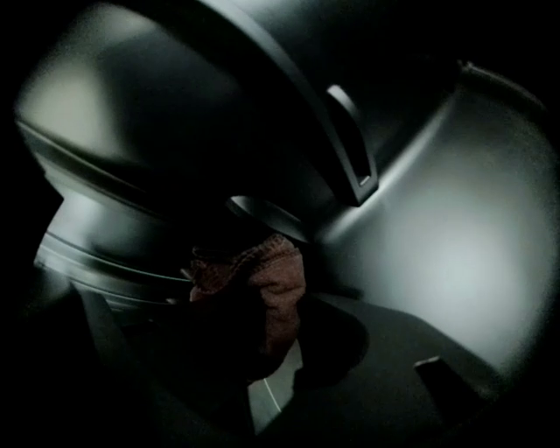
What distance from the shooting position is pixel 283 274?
88mm

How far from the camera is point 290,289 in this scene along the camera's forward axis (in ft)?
0.293

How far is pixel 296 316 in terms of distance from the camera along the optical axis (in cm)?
8.7

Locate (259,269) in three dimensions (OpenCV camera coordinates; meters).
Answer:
(-0.015, 0.034, 0.088)

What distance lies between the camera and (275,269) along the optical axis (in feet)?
0.288

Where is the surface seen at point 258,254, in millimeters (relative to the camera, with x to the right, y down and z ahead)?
(-15, 23, 91)

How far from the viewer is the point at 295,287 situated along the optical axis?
0.091 meters

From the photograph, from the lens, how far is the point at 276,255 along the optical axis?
0.303 feet

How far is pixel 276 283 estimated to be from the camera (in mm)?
86

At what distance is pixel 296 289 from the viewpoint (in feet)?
0.302
